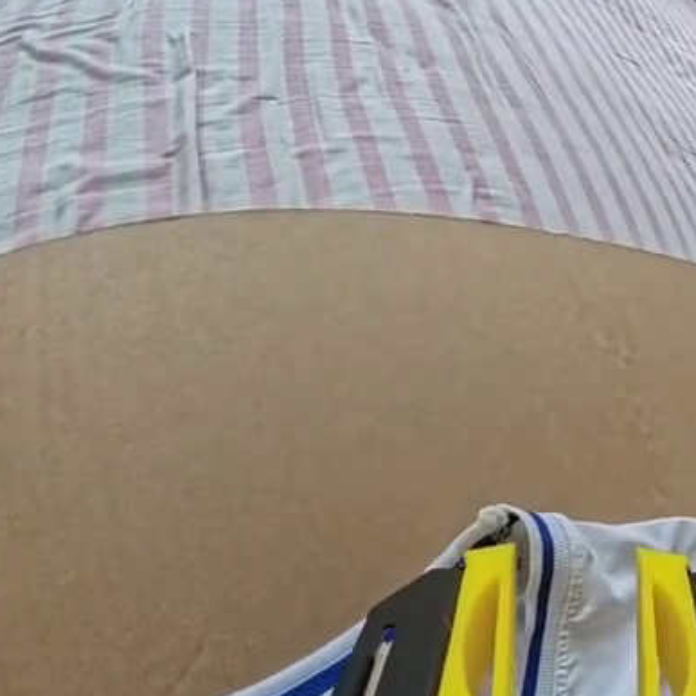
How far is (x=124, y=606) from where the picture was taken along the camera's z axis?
0.18 metres

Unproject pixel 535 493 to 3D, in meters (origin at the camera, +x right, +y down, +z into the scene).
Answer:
(0.099, 0.076, 0.254)

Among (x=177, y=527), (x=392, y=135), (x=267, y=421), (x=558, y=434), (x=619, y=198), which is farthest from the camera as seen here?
(x=619, y=198)

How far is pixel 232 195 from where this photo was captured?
354mm

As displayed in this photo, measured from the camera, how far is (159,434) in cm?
22.4

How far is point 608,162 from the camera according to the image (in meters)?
0.52

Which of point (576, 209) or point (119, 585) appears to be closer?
point (119, 585)

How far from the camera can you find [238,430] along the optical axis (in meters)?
0.23

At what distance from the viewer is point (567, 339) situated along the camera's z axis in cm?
31.9

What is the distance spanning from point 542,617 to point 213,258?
0.25 metres

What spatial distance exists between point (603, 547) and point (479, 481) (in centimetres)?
8.3

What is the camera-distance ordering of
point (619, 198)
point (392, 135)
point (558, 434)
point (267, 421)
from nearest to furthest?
point (267, 421) < point (558, 434) < point (392, 135) < point (619, 198)

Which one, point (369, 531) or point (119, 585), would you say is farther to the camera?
point (369, 531)

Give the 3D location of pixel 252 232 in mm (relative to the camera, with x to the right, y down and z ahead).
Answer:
(-53, -63, 289)

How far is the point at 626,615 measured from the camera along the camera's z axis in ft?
0.73

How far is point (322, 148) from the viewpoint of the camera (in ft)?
1.31

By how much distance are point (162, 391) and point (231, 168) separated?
194mm

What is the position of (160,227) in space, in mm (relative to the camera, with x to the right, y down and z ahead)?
(-100, -67, 277)

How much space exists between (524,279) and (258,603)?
253mm

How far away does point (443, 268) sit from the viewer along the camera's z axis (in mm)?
314

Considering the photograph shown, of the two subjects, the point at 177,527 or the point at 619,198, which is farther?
the point at 619,198

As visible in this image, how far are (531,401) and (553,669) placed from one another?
15.4 cm

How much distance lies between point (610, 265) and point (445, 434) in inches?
8.92
